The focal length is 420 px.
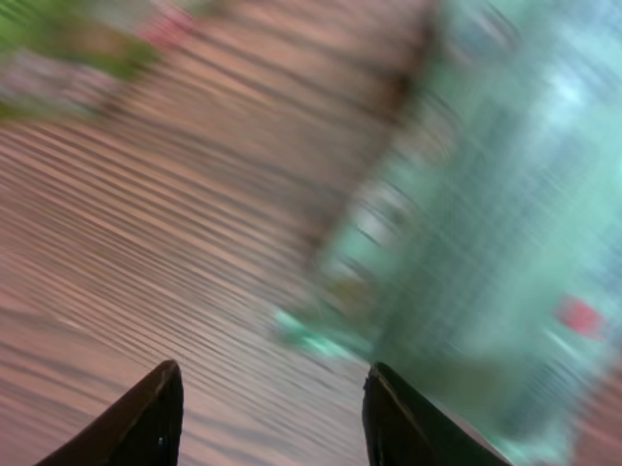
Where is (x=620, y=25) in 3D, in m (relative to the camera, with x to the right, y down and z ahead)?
(0.069, -0.046, 0.100)

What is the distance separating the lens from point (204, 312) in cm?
14.4

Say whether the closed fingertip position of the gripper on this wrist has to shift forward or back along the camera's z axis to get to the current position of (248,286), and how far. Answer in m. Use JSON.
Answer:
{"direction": "forward", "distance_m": 0.043}

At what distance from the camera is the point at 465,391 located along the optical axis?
0.412 ft

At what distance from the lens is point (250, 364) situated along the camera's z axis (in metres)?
0.145

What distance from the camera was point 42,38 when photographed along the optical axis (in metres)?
0.082

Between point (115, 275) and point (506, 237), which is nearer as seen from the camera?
point (506, 237)

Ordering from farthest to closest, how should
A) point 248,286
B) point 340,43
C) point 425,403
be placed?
point 248,286 → point 340,43 → point 425,403

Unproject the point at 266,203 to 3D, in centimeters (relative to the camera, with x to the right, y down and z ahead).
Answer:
(-1.4, -0.9, 12.8)

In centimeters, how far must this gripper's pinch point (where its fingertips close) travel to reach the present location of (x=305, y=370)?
4.8

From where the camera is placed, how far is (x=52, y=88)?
9.5 centimetres

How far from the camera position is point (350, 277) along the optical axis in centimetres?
12.7

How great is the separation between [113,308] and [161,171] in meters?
0.058

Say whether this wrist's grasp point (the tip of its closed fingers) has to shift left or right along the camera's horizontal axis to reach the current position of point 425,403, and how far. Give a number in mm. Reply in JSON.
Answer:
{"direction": "right", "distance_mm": 29}

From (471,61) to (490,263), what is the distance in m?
0.052

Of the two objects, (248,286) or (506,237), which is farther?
(248,286)

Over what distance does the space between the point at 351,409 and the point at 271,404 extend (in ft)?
0.092

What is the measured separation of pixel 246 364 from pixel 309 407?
2.6cm

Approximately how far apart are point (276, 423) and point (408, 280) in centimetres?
7.3

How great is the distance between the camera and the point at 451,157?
0.375ft

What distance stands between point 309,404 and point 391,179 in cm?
8.1

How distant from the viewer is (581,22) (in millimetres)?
101

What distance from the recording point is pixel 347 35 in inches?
4.39

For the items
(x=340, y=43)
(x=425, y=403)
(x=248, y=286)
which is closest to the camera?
(x=425, y=403)

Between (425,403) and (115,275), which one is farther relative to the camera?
(115,275)

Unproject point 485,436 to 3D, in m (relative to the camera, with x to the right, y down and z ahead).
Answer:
(0.051, 0.060, 0.128)

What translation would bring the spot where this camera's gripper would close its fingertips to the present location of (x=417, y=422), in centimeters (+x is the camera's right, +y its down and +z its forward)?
(2.6, -0.5, -2.7)
